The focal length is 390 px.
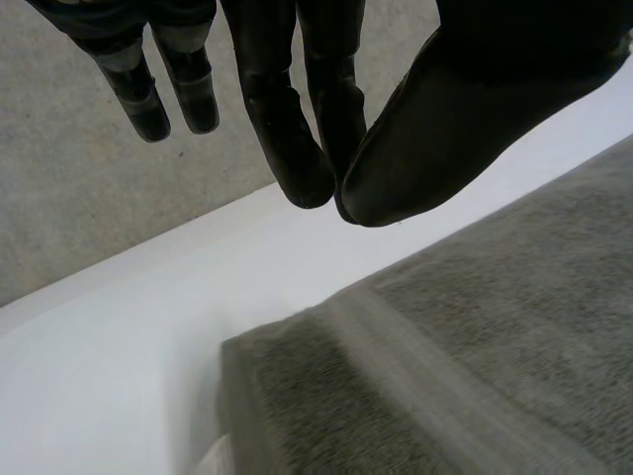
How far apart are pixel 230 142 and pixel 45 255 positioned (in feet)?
1.055

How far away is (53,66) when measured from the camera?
0.510 meters

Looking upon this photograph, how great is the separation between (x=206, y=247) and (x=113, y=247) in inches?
7.12

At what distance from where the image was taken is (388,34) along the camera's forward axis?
695 millimetres

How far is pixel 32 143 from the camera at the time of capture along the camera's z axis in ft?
1.711

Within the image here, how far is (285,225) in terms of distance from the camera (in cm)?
51.7

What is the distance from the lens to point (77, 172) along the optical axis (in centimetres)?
55.2

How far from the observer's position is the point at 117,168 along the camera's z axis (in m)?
0.572

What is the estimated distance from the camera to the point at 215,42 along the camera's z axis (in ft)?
1.910

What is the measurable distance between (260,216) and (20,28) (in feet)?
1.253

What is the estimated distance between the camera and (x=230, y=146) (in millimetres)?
633

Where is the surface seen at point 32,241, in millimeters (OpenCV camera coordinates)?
(-409, 2, 551)

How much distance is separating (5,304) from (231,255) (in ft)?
1.177

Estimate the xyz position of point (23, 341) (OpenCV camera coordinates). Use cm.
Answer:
(-32.8, 11.3, 42.9)

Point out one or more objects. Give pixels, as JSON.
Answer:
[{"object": "towel", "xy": [475, 346]}]
